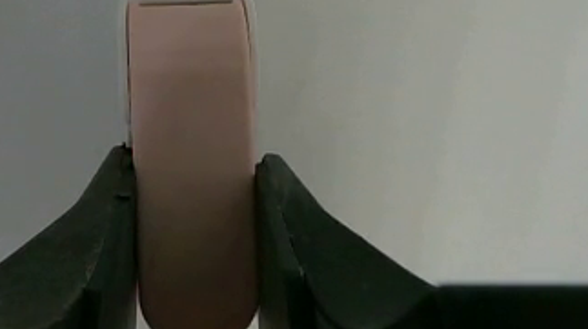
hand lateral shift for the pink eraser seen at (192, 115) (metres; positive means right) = -0.001
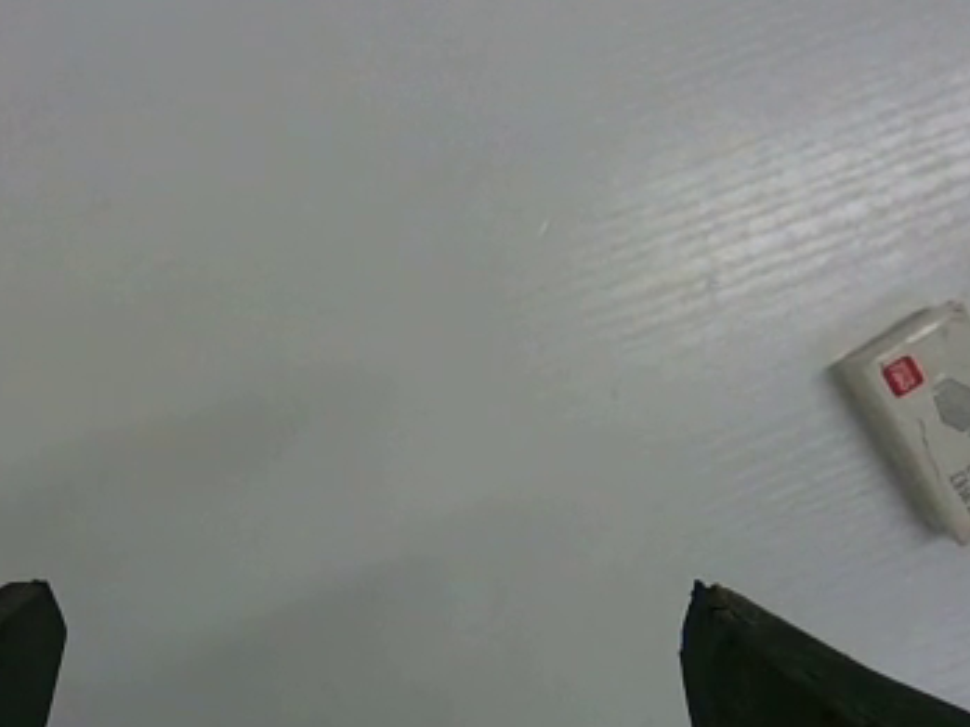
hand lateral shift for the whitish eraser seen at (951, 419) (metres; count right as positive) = 0.144
